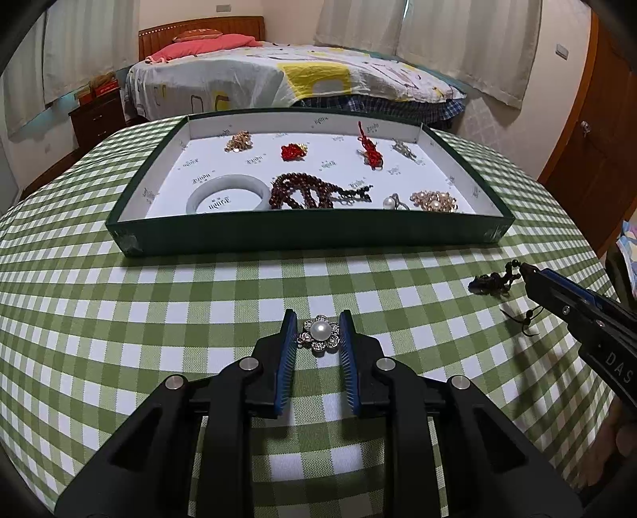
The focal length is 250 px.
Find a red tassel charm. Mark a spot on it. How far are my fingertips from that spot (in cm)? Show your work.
Where the fingertips would meet: pixel (318, 321), depth ≈ 13.1 cm
Red tassel charm: pixel (293, 152), depth ≈ 23.5 cm
Forward = object depth - fingertip depth = 23.5 - 13.1 = 10.4 cm
Right of the fingertips ≈ -2.6 cm
Down from the fingertips ≈ -14.2 cm
Distance = sqrt(forward^2 + right^2 + down^2) = sqrt(10.4^2 + (-2.6)^2 + (-14.2)^2) = 17.8 cm
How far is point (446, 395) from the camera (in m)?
0.063
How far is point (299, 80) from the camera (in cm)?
41.7
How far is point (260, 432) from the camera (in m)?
0.091
